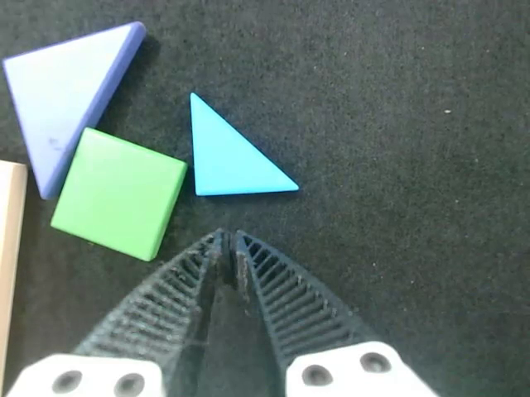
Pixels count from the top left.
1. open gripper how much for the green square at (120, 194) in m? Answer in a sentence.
My estimate is 0.038 meters.
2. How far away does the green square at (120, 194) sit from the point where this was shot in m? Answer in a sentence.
It's about 0.131 meters away.
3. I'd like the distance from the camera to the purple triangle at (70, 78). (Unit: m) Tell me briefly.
0.129 meters.
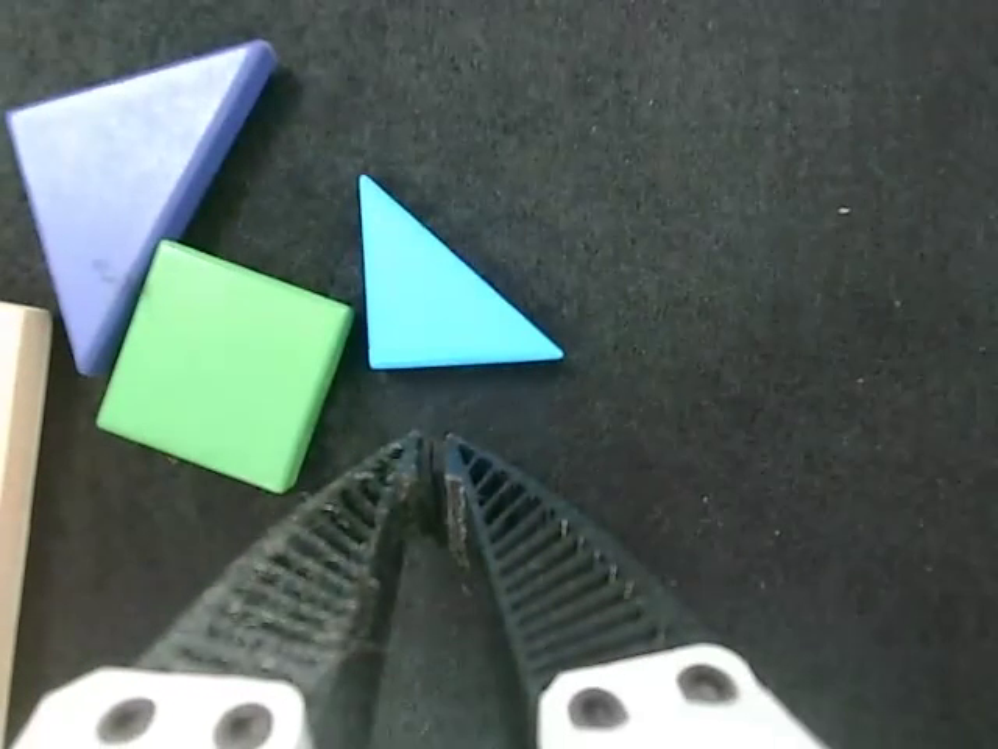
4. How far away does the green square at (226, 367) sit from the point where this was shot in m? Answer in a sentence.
It's about 0.131 meters away.
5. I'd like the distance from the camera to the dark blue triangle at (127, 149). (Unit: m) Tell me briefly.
0.129 meters.
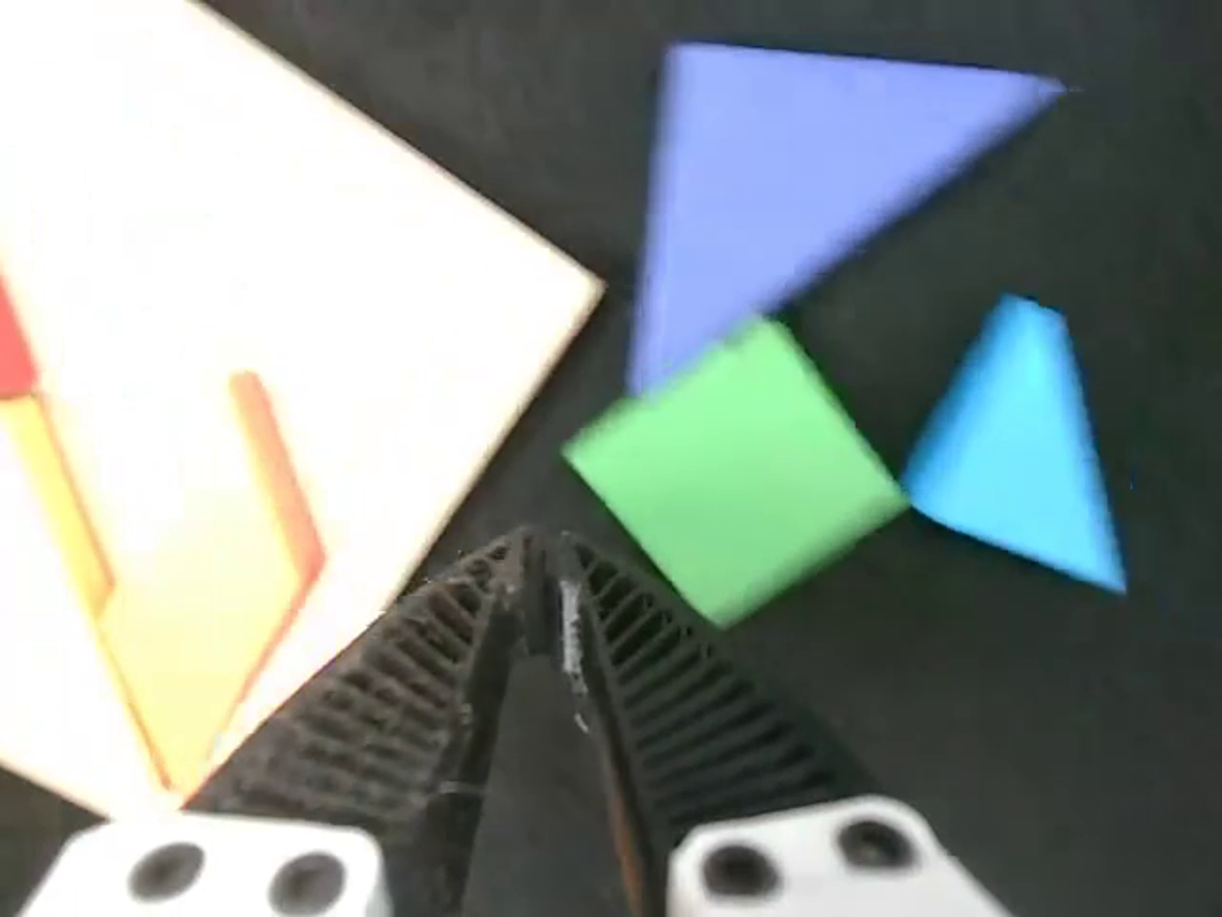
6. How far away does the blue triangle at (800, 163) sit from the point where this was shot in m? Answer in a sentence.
It's about 0.119 meters away.
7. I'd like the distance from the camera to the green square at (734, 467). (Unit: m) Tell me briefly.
0.134 meters.
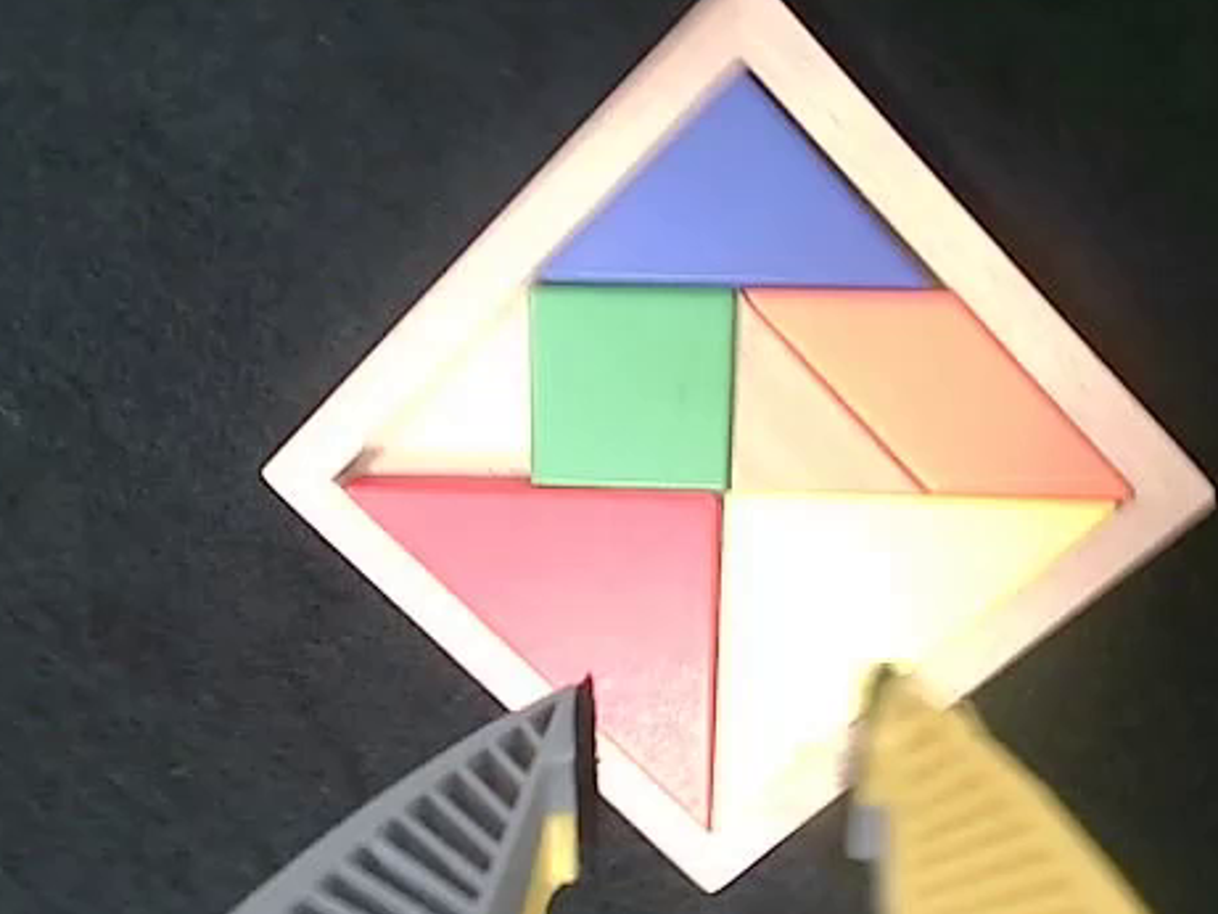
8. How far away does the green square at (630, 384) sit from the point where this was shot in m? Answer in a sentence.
It's about 0.211 meters away.
